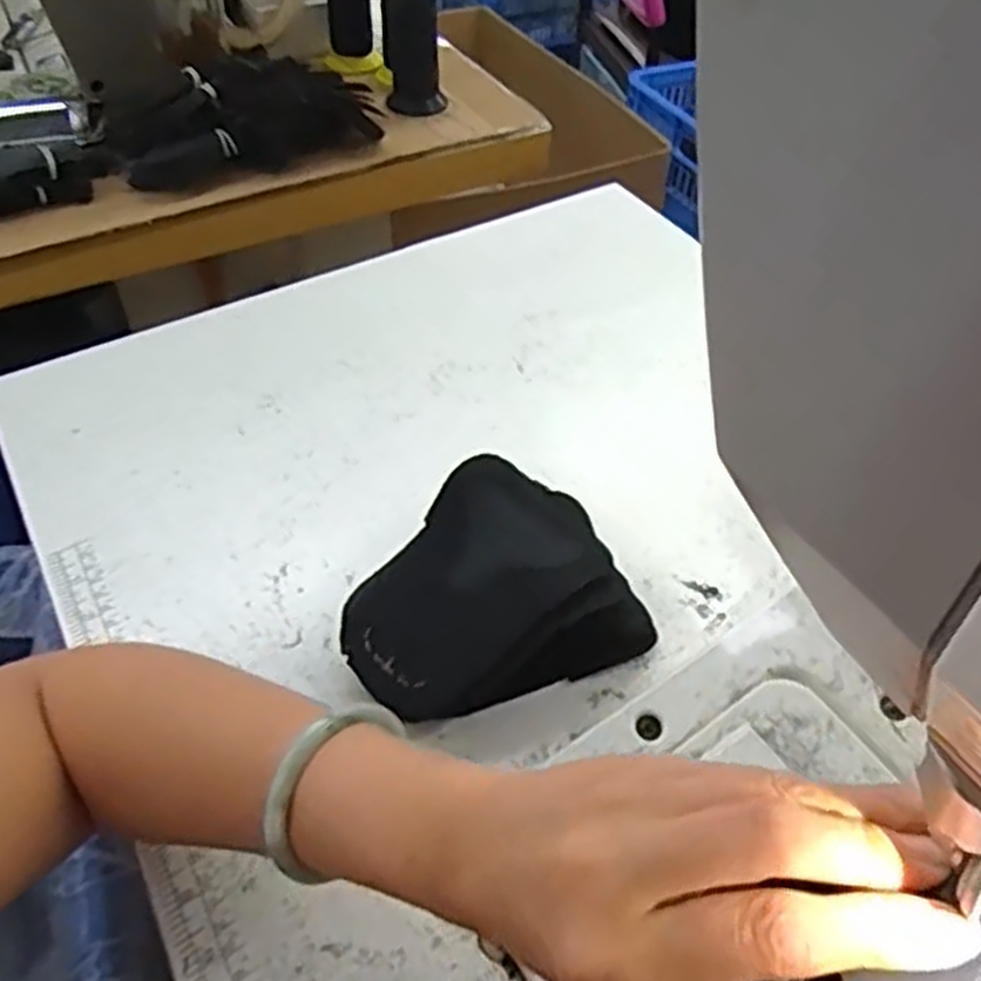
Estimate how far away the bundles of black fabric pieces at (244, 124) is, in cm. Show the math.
Edges: (114, 155), (360, 87)
Physical span ≈ 22.6 cm
Span in the image = √((360 − 114)² + (155 − 87)²) = 255 px
Focal length ≈ 870 px
Depth = focal length × physical span ÷ span in the image = 870 × 22.6 ÷ 255 = 77.1 cm
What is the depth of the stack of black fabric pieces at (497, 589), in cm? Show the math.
Edges: (353, 674), (592, 524)
Physical span ≈ 14.4 cm
Span in the image = √((592 − 353)² + (674 − 524)²) = 282 px
Depth = focal length × physical span ÷ span in the image = 870 × 14.4 ÷ 282 = 44.4 cm
